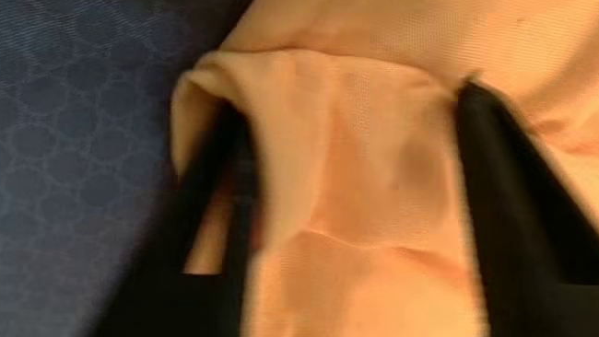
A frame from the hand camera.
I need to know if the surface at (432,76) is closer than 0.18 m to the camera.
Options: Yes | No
Yes
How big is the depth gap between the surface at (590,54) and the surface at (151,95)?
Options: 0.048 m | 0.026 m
0.026 m
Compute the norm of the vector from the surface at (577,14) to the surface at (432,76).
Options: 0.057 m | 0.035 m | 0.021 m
0.035 m
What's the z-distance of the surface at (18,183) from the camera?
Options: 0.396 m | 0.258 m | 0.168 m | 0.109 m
0.109 m
